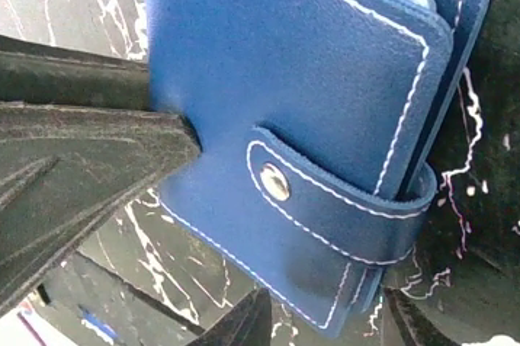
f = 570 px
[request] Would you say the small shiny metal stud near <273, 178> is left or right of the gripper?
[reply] The small shiny metal stud near <273, 178>? left.
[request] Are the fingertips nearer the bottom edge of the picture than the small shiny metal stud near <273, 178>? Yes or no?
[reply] Yes.
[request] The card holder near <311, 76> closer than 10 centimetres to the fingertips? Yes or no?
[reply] Yes
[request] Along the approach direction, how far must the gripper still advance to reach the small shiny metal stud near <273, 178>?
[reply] Approximately 0.8 centimetres.
